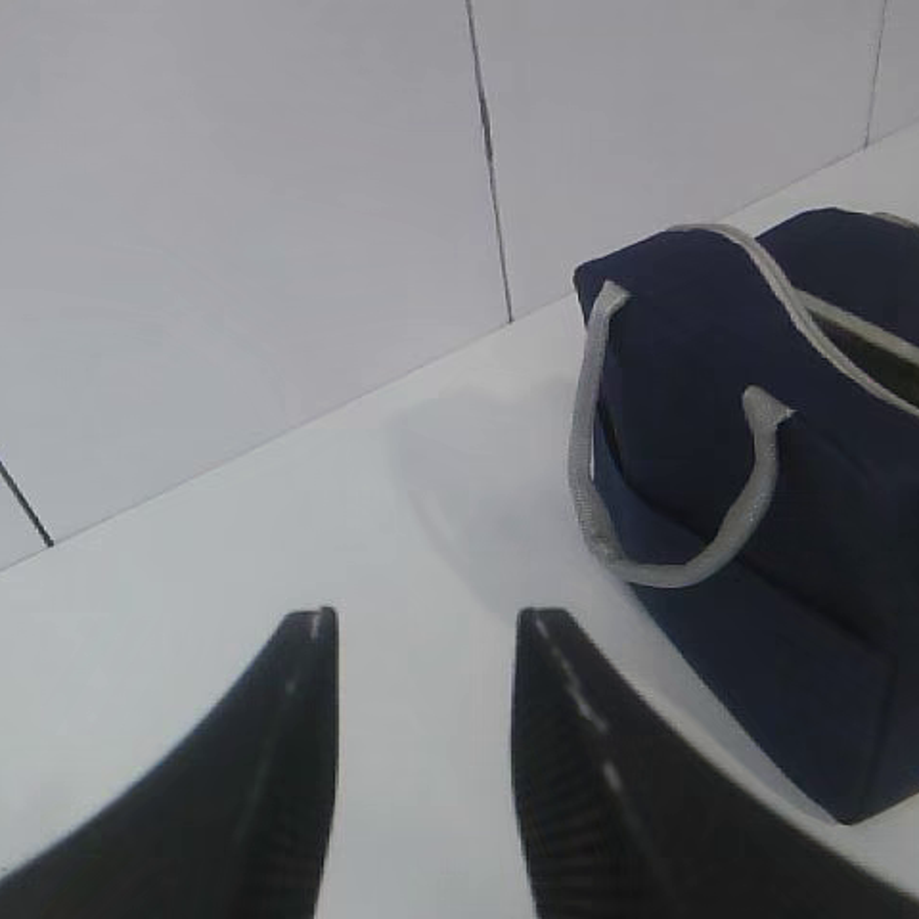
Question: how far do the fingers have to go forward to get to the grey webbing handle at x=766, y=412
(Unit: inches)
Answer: 9.2 inches

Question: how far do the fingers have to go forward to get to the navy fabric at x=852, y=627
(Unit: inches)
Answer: 8.1 inches

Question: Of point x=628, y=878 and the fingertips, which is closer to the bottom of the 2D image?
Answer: point x=628, y=878

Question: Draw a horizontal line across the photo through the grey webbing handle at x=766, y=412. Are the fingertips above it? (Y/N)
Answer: N

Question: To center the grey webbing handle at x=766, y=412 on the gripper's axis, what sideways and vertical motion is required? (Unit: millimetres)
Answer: right 131 millimetres and down 49 millimetres

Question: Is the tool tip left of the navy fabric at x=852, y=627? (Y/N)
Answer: Y

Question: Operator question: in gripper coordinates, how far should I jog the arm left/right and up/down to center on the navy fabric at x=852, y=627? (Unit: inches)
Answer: right 6.4 inches and down 4.9 inches

